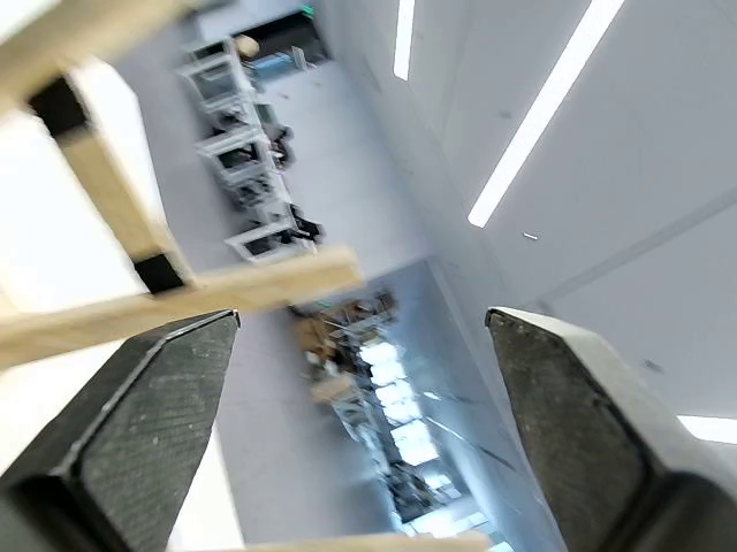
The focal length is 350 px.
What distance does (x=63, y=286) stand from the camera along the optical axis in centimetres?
29.2

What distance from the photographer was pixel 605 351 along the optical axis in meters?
0.065

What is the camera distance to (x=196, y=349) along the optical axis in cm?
7.9

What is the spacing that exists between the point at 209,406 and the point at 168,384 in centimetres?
1.9

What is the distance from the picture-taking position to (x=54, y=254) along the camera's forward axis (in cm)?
29.5

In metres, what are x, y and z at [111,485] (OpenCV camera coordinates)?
(-0.040, 0.029, 0.055)

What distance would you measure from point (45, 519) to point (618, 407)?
0.278ft

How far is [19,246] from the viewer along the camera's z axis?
261mm

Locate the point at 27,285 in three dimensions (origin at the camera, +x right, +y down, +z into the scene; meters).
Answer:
(-0.248, -0.010, 0.256)

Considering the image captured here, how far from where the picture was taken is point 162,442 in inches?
2.64

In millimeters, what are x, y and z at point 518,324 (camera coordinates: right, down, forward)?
(37, 6, 84)

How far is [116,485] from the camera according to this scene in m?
0.056

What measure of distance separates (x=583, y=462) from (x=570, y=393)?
1.2cm

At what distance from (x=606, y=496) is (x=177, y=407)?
0.259 ft

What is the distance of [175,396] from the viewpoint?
71 millimetres

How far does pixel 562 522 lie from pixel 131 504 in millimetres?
79

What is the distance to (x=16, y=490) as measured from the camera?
0.145 ft

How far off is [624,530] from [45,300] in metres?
0.359
